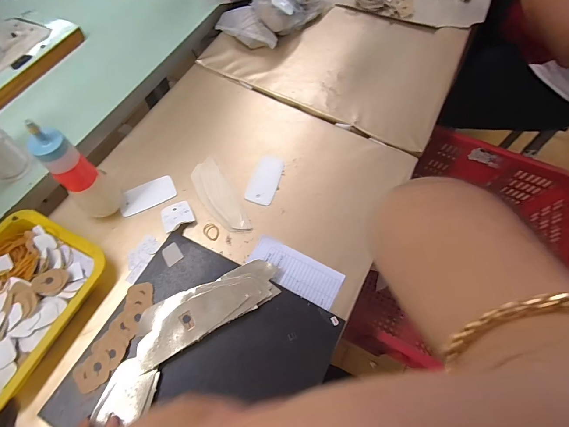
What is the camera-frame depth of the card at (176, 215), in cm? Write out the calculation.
Edge pixels: (162, 222), (191, 209)
Real span across the view ~ 5.7 cm
Span in the image = sqrt((191 - 162)**2 + (222 - 209)**2) = 32 px
Focal length ~ 300 px
Depth = focal length * real span / span in the image = 300 * 5.7 / 32 = 53.4 cm
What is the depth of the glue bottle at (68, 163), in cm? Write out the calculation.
Edge pixels: (28, 120), (114, 214)
Real span across the view ~ 19.4 cm
Span in the image = sqrt((114 - 28)**2 + (214 - 120)**2) = 127 px
Depth = focal length * real span / span in the image = 300 * 19.4 / 127 = 45.8 cm
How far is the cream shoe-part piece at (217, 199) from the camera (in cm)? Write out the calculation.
Edge pixels: (199, 163), (244, 231)
Real span across the view ~ 14.9 cm
Span in the image = sqrt((244 - 199)**2 + (231 - 163)**2) = 82 px
Depth = focal length * real span / span in the image = 300 * 14.9 / 82 = 54.5 cm
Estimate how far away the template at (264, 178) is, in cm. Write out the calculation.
Edge pixels: (275, 157), (254, 204)
Real span across the view ~ 9.6 cm
Span in the image = sqrt((275 - 254)**2 + (204 - 157)**2) = 51 px
Depth = focal length * real span / span in the image = 300 * 9.6 / 51 = 56.5 cm
